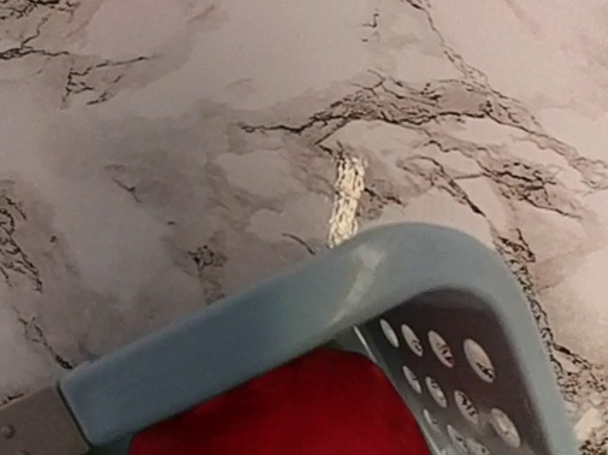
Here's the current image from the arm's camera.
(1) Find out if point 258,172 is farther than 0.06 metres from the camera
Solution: yes
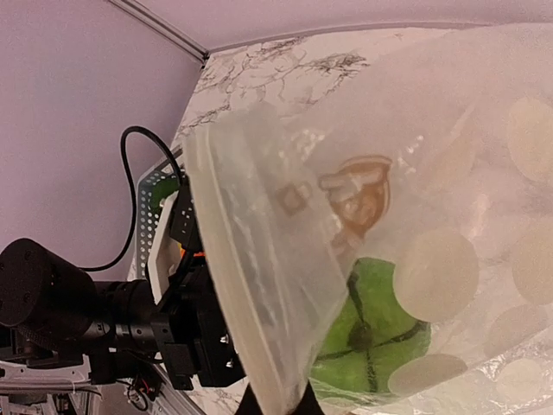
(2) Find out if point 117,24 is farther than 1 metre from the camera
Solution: no
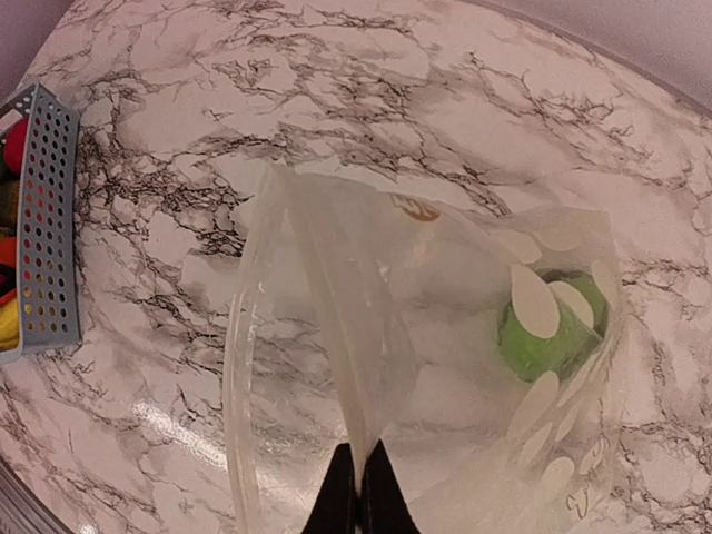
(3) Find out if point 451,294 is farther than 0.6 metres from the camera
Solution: no
